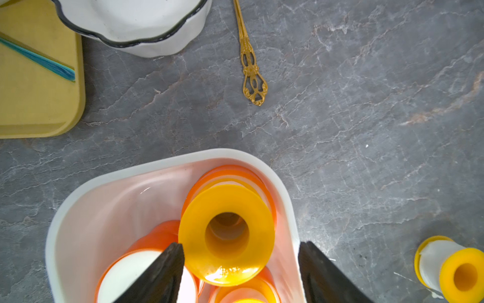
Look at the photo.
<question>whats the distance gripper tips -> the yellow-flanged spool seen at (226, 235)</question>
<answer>About 22 millimeters.</answer>
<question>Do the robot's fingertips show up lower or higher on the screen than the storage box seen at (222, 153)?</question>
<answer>Lower.</answer>
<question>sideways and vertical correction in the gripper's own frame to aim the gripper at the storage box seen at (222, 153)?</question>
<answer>Left by 12 millimeters; up by 36 millimeters.</answer>
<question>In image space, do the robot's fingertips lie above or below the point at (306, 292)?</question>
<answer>Above.</answer>
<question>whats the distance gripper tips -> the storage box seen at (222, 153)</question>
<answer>About 54 millimeters.</answer>
